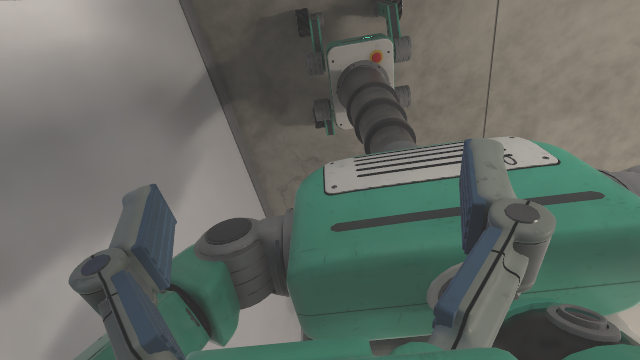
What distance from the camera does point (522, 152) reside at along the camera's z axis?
38.8 centimetres

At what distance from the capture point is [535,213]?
2.97 inches

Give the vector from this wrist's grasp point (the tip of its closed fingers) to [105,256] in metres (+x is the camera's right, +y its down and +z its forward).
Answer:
(-0.060, 0.021, -0.039)

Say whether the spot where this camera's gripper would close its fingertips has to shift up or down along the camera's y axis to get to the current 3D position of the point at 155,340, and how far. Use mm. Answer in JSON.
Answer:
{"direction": "down", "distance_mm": 34}

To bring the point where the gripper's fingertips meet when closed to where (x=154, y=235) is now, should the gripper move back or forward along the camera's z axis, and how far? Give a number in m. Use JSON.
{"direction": "back", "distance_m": 0.020}

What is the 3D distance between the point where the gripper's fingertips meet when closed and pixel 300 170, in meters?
1.626

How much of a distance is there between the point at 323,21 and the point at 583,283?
4.112ft

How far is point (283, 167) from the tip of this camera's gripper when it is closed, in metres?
1.624

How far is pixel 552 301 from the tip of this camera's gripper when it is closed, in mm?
217

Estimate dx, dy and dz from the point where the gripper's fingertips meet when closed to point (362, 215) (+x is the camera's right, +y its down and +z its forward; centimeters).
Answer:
(5.4, 3.9, 21.0)

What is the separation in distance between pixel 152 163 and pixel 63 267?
14.52 inches

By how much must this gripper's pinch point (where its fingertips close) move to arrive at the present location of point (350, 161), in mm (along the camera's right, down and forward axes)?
(52, -30, 319)

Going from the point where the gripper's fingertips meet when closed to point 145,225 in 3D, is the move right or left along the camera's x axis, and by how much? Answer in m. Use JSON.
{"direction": "left", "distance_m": 0.056}

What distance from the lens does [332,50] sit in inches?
40.06

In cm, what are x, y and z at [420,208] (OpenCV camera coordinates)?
(11.4, 3.2, 33.1)

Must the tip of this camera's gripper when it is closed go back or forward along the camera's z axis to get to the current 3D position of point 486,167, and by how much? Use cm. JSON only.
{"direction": "back", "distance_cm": 3.1}

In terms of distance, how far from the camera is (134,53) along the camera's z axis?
0.856 m

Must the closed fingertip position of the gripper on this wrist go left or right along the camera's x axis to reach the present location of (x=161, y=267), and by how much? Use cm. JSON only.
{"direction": "left", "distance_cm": 5.0}

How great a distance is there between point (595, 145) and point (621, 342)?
207.7cm

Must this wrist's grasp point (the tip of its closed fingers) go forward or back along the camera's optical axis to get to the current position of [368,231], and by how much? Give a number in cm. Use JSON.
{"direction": "forward", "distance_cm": 18.7}
